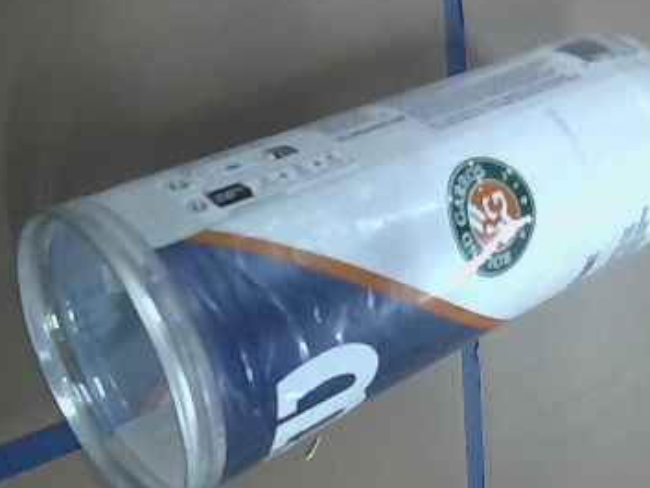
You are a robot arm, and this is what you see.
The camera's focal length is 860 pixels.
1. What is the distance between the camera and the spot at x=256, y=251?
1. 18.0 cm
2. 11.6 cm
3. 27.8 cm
1
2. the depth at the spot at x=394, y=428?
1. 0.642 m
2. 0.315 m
2
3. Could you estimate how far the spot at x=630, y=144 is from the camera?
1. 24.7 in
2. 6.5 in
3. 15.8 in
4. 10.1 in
4
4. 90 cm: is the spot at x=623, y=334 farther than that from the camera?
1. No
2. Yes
1
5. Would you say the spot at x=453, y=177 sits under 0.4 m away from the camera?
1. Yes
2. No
1
